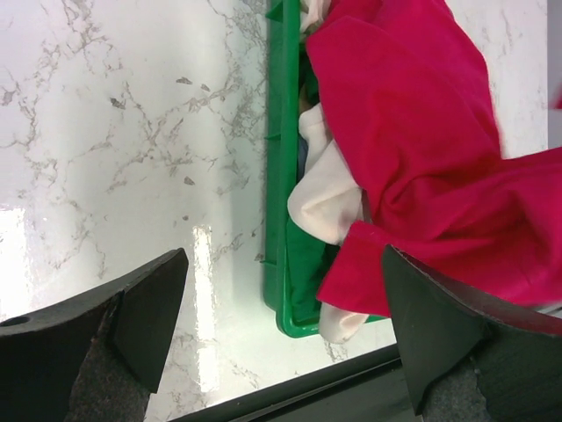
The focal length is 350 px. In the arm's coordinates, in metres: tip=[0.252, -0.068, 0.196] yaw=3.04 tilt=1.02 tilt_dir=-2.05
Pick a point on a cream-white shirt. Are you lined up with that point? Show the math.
Cream-white shirt: at (329, 198)
Where the gripper would land if lowered vertically: (178, 241)
Error right in the image ≈ 0.089 m
Error up in the image ≈ 0.034 m
Image right, in the arm's axes = (cos(yaw), sin(yaw)) = (cos(3.04), sin(3.04)) = (-0.995, 0.101)
Image up, in the arm's axes = (-sin(yaw), cos(yaw)) = (-0.101, -0.995)
Move = error right × image right + error up × image up = 0.089 × (-0.995, 0.101) + 0.034 × (-0.101, -0.995) = (-0.092, -0.025) m
Goal = tip + move = (0.252, -0.068) + (-0.092, -0.025) = (0.160, -0.093) m
Length of the move = √((-0.092)² + (-0.025)²) = 0.095 m
Lined up (within 0.02 m)? 0.095 ≥ 0.02, so no
